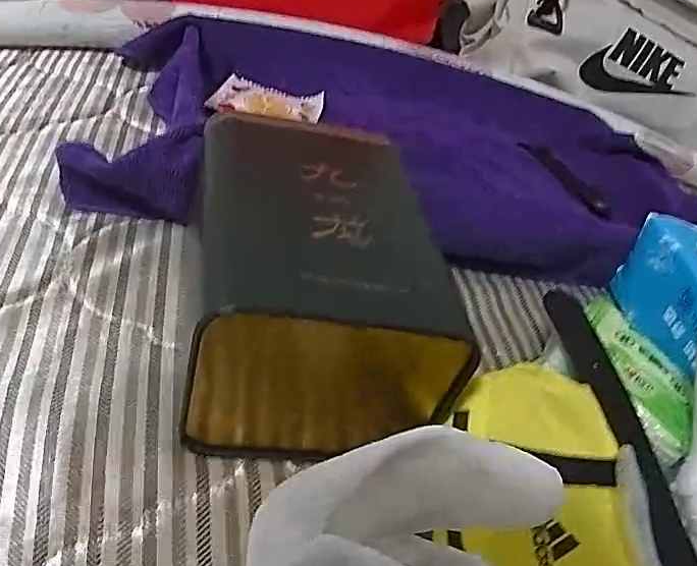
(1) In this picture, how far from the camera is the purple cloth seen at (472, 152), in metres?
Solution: It's roughly 0.418 m from the lens.
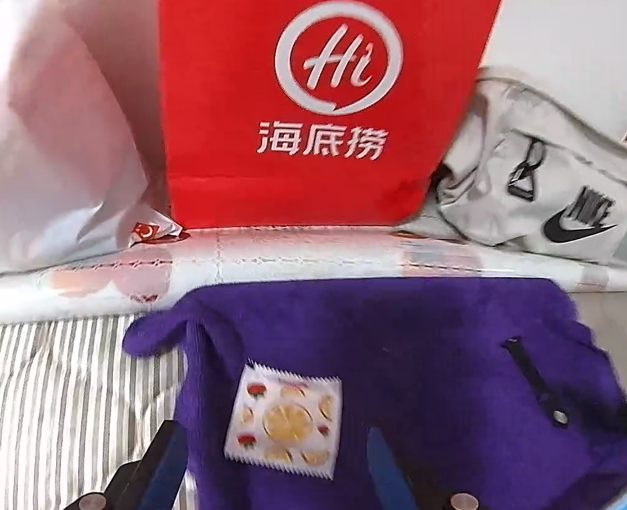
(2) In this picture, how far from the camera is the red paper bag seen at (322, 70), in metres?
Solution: It's roughly 0.230 m from the lens.
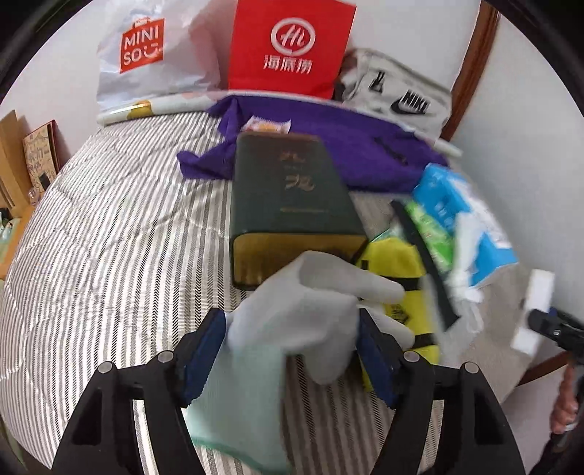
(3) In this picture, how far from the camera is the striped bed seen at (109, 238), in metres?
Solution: It's roughly 0.153 m from the lens.
